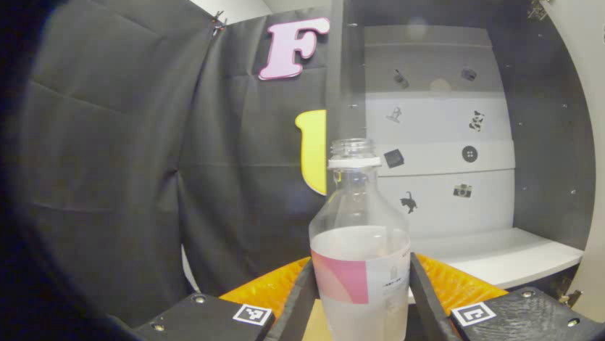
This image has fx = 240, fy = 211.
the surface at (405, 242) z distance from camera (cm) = 11
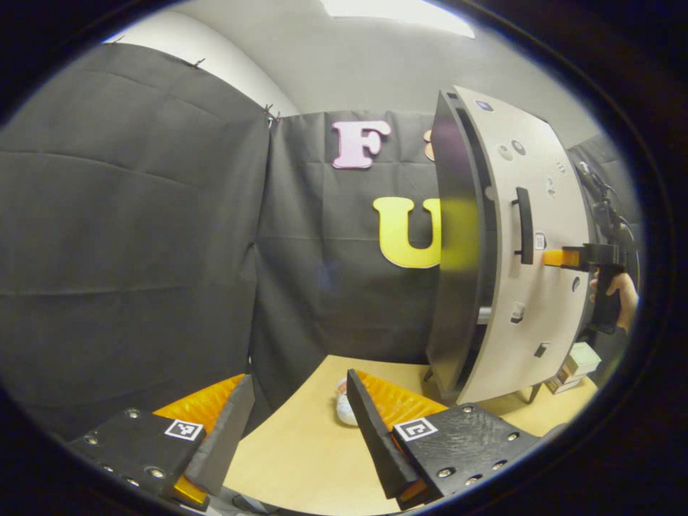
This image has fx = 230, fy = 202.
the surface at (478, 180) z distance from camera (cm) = 41
